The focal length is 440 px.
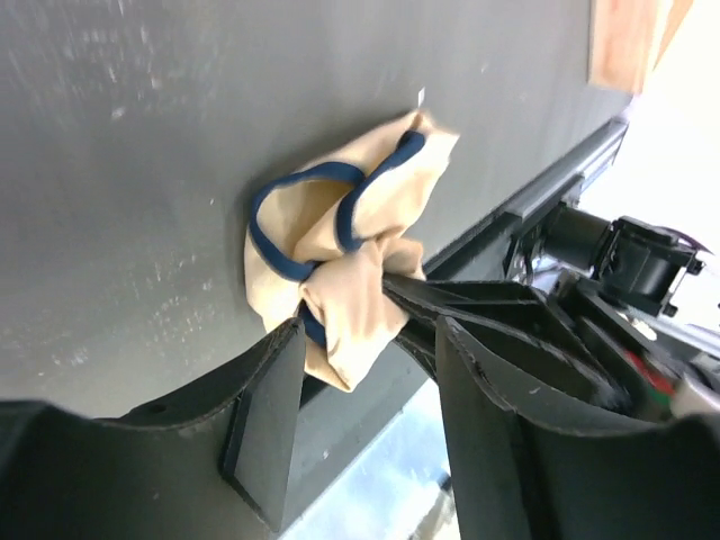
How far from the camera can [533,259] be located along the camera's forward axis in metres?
0.489

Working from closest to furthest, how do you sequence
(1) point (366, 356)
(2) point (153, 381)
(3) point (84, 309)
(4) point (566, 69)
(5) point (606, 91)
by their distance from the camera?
(3) point (84, 309) → (2) point (153, 381) → (1) point (366, 356) → (4) point (566, 69) → (5) point (606, 91)

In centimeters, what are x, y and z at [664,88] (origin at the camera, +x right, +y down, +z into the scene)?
(43.1, -26.3, 62.7)

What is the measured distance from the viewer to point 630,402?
13.4 centimetres

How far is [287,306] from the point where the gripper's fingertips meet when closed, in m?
0.042

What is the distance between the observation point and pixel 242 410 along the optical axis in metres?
0.079

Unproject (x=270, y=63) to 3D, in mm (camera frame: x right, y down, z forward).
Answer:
(-30, -65, 137)

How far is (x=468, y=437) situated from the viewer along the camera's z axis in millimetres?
96

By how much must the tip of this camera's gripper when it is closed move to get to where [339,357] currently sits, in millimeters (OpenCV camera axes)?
(-12, 16, 28)

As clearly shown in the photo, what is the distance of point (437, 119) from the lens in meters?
0.233

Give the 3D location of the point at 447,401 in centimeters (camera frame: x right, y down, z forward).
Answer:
(2.3, 3.7, 12.4)

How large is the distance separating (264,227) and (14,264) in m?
0.077

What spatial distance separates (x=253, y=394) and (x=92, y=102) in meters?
0.079

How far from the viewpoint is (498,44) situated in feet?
0.813

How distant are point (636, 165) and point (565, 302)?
63.2 cm

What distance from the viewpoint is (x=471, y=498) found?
9.4 cm

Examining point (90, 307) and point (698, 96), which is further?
point (698, 96)

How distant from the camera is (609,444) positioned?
0.044 m

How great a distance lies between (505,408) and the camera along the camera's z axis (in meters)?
0.073

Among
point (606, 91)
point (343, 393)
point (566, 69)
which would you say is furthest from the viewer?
point (606, 91)

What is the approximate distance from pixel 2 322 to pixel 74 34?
0.235ft

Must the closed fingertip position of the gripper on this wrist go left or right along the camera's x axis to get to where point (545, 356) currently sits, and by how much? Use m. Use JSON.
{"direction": "right", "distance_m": 0.062}

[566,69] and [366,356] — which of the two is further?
[566,69]

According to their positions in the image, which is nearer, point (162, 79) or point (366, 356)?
point (162, 79)

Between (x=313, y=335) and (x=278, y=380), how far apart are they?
74 millimetres

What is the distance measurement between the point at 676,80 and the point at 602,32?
36.7 centimetres

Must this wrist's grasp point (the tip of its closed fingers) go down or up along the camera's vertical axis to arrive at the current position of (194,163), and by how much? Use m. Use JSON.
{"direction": "up", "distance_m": 0.051}
